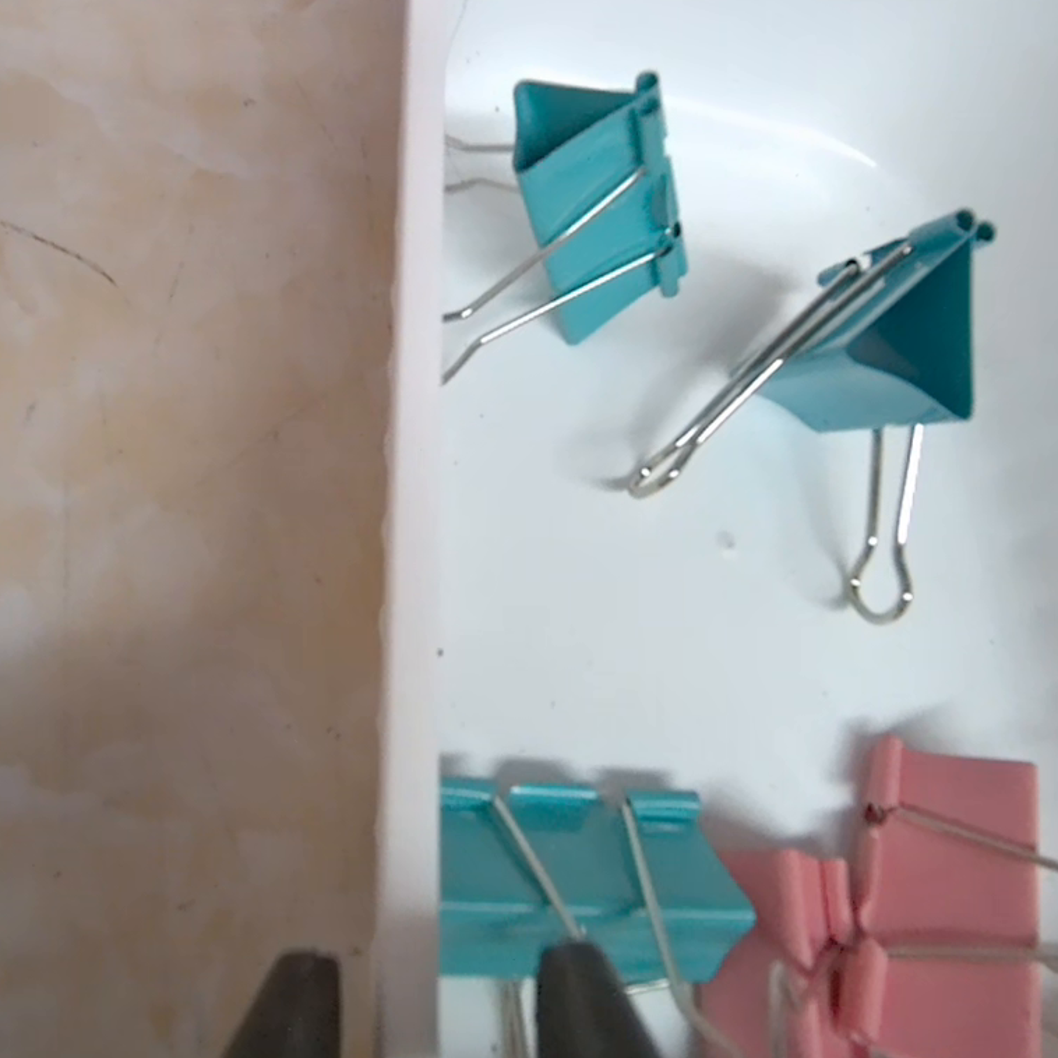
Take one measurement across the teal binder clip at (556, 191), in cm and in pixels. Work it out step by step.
Actual size ≈ 5.0 cm
Endpoints: (550, 84), (565, 339)
Size in the image = √((565 − 550)² + (339 − 84)²) = 255 px
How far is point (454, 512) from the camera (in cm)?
17.8
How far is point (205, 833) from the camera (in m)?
0.150
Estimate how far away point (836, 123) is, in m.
0.233
